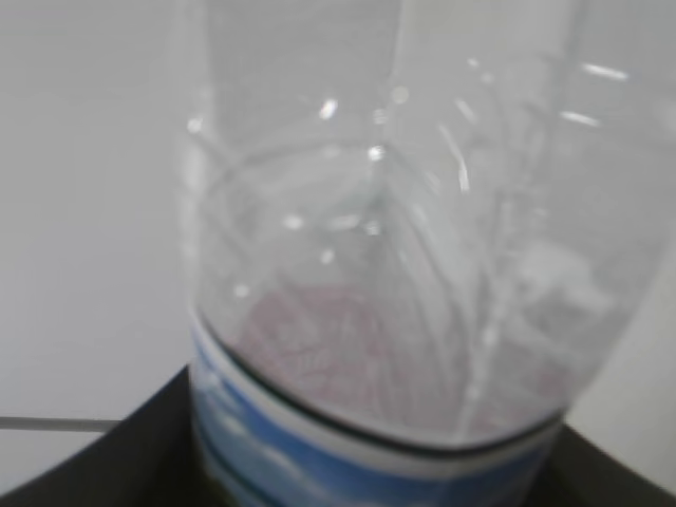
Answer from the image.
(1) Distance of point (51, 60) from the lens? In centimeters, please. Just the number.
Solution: 30.1
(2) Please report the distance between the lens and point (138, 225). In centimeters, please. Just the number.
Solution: 33.1
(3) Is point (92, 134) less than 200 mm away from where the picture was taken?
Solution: no
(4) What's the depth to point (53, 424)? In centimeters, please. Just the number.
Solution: 35.3
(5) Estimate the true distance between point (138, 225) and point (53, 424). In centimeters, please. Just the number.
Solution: 15.0
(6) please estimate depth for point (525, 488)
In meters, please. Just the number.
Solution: 0.081
